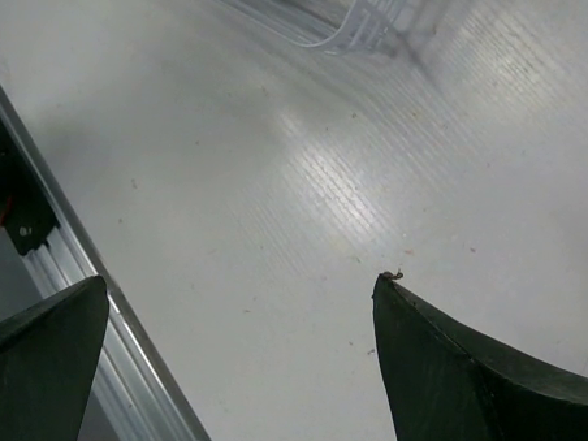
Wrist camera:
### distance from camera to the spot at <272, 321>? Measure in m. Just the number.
0.415

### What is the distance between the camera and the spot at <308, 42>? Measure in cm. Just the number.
38.3

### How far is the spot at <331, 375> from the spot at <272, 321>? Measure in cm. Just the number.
6.2

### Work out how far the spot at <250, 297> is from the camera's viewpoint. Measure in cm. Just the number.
42.3

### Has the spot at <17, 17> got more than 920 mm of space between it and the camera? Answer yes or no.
No

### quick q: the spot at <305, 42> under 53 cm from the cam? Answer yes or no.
Yes

